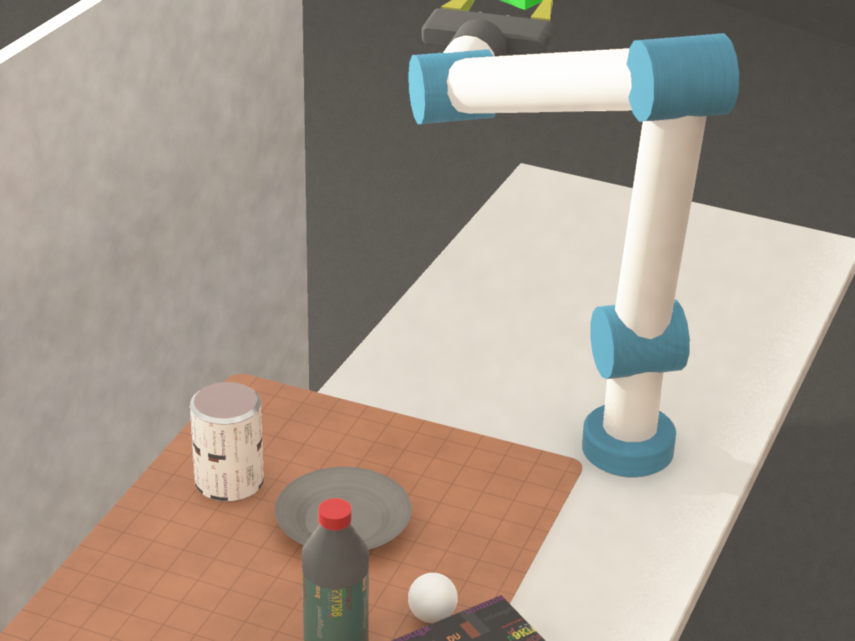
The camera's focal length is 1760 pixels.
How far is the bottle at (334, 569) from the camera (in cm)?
160.0
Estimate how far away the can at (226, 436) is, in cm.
187.8
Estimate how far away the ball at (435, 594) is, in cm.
168.7
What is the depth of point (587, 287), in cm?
226.4
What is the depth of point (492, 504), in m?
1.882
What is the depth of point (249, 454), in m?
1.848
